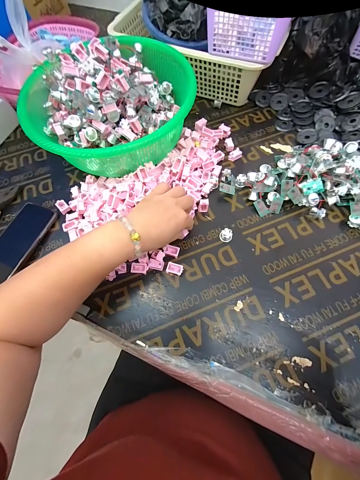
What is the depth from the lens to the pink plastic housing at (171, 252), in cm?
37.7
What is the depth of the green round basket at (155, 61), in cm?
43.3
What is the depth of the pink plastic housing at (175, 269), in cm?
36.5
